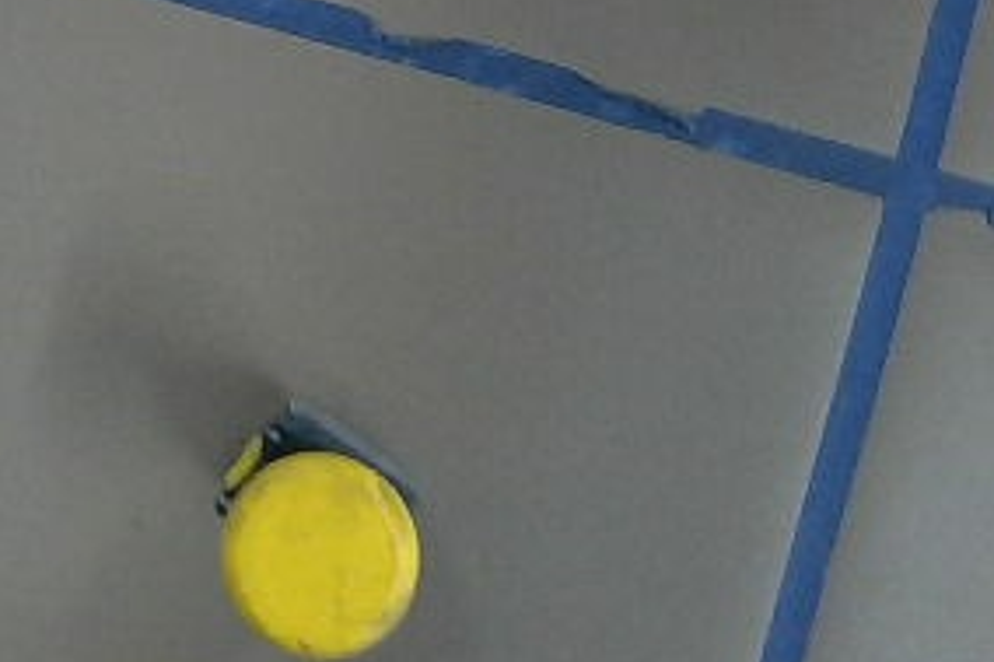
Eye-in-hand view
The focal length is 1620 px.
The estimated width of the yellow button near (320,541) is 3.7cm.
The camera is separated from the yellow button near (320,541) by 30.9cm.
